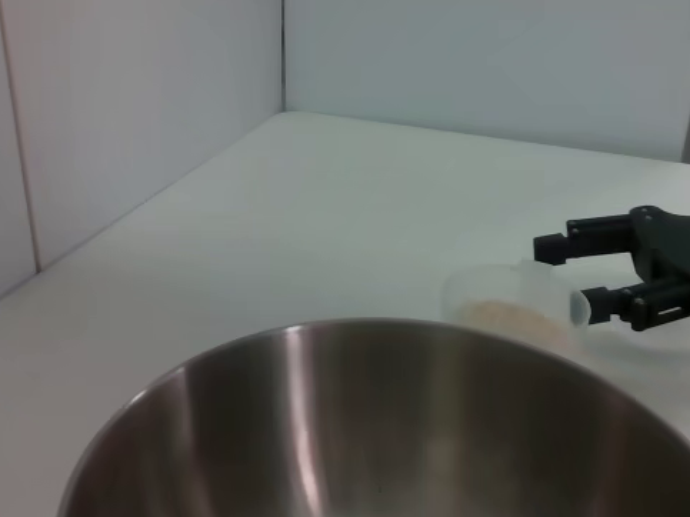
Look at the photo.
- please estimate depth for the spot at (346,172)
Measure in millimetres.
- 771 mm
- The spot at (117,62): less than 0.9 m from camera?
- yes
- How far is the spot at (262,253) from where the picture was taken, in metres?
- 0.633 m
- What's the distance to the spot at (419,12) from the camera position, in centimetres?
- 82.4 cm
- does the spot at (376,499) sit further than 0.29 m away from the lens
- yes
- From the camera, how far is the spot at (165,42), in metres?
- 0.676 m
